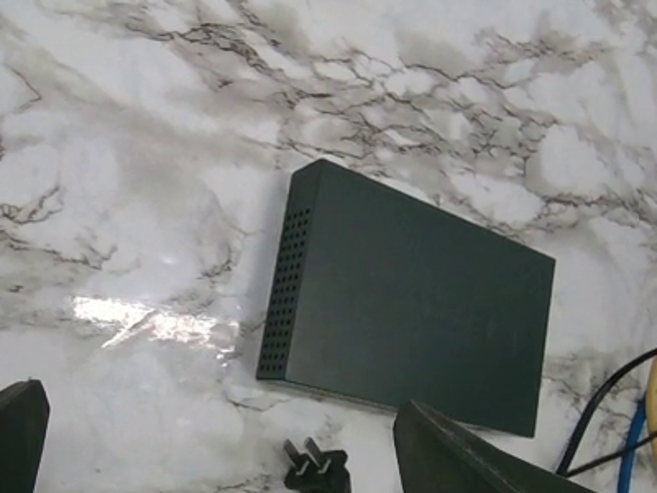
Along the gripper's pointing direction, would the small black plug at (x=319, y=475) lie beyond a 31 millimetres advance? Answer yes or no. Yes.
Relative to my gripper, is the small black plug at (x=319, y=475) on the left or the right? Looks like right.
